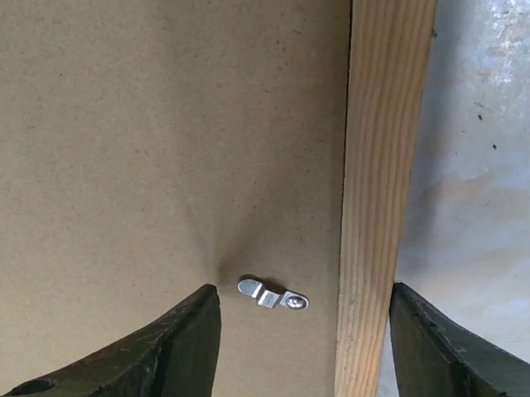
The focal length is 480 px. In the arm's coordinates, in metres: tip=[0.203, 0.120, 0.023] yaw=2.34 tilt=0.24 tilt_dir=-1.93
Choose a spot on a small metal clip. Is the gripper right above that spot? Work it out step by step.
Small metal clip: at (273, 296)
Going straight down, the gripper lands at: (308, 272)
Error right in the picture ≈ -0.012 m
Error up in the picture ≈ -0.011 m
Picture right, in the arm's axes = (cos(yaw), sin(yaw)) = (cos(2.34), sin(2.34)) = (-0.696, 0.718)
Picture up, in the arm's axes = (-sin(yaw), cos(yaw)) = (-0.718, -0.696)
Move = error right * picture right + error up * picture up = -0.012 * (-0.696, 0.718) + (-0.011) * (-0.718, -0.696) = (0.016, -0.001) m
Goal = tip + move = (0.203, 0.120) + (0.016, -0.001) = (0.219, 0.119) m
Length of the move = sqrt(0.016^2 + (-0.001)^2) = 0.016 m
Lined up (within 0.02 m)? 0.016 < 0.02, so yes
